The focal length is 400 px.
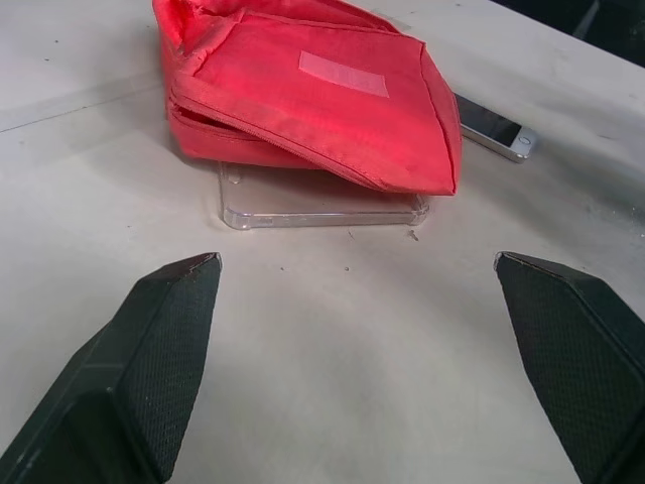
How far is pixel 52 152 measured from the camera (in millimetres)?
217

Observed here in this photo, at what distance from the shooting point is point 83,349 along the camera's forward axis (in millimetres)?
64

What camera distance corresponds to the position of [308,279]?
0.20 m

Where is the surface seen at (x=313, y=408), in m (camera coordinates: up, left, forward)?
(-0.064, 0.003, 0.152)

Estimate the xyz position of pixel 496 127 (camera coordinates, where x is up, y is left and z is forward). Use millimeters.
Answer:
(99, -148, 337)

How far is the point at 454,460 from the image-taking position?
5.85 inches

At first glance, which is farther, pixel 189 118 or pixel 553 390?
pixel 189 118

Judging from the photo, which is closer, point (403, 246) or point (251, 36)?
point (403, 246)

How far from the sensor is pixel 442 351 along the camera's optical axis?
0.597ft

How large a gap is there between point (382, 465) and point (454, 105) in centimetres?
25.1

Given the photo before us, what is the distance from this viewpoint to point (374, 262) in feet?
0.69

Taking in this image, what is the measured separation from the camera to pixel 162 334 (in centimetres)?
6.8

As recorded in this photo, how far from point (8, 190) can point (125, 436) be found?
19.3 centimetres

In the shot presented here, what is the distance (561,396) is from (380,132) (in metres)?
0.19

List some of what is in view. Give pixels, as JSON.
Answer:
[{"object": "clear plastic phone case", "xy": [313, 197]}]

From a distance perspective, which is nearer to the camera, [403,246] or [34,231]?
[34,231]

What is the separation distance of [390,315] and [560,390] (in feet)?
0.39

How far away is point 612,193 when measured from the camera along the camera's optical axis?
1.032 ft
